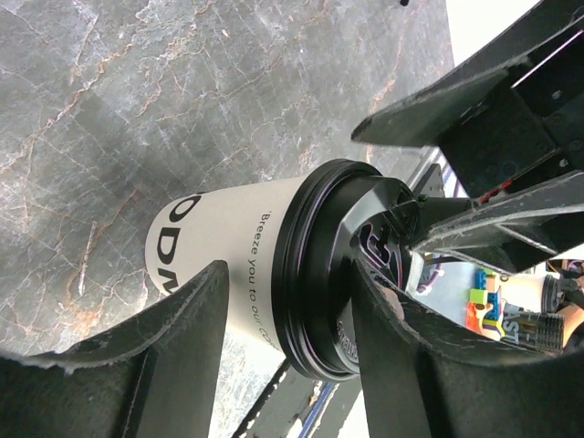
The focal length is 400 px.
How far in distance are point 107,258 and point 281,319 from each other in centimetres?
10.5

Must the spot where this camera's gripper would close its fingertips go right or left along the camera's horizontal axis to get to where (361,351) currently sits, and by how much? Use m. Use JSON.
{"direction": "right", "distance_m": 0.024}

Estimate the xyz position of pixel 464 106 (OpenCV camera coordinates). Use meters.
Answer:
(0.085, -0.056, 0.195)

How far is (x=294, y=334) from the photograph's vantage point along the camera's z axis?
13.1 cm

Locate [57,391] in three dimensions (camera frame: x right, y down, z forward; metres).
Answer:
(-0.027, 0.020, 0.045)

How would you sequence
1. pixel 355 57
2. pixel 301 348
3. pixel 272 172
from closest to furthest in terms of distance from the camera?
pixel 301 348 → pixel 272 172 → pixel 355 57

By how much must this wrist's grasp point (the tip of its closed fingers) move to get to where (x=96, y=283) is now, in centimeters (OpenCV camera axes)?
(-9.1, 1.2, 3.7)

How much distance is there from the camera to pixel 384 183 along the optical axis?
0.475 ft

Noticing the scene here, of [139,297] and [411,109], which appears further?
[139,297]

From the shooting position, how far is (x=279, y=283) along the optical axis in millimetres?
131

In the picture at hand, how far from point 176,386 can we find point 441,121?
0.576 ft

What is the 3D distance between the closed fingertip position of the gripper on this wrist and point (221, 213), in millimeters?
41

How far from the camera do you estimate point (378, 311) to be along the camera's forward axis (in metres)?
0.101

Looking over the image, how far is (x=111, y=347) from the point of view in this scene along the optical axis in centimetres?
7.2

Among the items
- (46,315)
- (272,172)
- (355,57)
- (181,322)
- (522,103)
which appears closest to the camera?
(181,322)

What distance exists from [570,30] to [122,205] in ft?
0.729

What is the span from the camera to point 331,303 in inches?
5.15

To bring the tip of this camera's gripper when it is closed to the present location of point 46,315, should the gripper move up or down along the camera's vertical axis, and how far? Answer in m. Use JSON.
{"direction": "down", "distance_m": 0.023}

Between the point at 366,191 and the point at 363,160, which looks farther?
the point at 363,160

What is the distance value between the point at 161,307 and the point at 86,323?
10.9 cm

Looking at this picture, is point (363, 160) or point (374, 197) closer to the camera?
point (374, 197)

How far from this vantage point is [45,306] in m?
0.169

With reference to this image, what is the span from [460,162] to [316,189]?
12.1 cm

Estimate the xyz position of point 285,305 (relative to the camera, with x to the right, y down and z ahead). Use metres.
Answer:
(-0.002, 0.028, 0.130)

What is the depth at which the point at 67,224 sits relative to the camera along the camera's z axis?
0.576ft

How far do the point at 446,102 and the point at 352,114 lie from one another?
0.191 metres

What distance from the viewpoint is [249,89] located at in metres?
0.262
